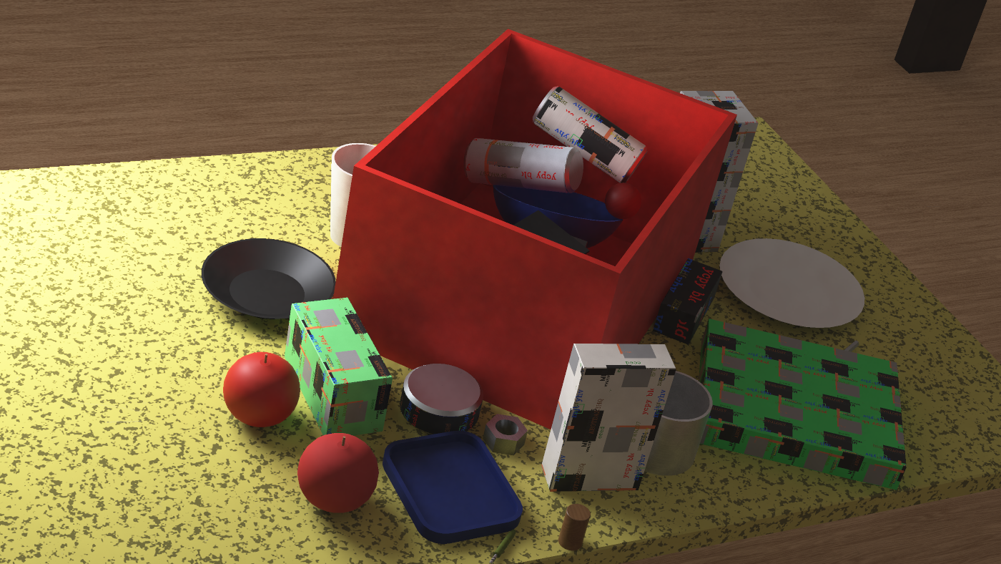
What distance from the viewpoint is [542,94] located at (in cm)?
205.9

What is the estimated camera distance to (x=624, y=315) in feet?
5.840

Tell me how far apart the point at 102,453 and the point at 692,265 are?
75.2 centimetres

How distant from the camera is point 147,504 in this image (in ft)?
5.228

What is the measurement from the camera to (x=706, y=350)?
190.6 cm

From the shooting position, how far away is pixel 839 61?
4.244 meters

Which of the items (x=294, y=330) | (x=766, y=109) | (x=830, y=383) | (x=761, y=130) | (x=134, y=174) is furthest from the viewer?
(x=766, y=109)

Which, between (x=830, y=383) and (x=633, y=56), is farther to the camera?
(x=633, y=56)

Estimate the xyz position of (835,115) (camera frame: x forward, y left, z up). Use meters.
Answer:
(3.999, -0.799, 0.396)

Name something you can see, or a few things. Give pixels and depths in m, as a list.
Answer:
- can (589,134): 1.956 m
- bowl (560,205): 2.065 m

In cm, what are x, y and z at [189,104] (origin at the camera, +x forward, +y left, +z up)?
(350.6, 64.9, 37.1)

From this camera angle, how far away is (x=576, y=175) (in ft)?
6.392

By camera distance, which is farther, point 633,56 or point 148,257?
point 633,56

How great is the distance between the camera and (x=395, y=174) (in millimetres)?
1837

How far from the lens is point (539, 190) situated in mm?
2064

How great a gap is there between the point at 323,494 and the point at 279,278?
39.1 centimetres

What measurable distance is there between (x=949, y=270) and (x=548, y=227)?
1862 mm

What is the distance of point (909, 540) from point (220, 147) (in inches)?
60.97
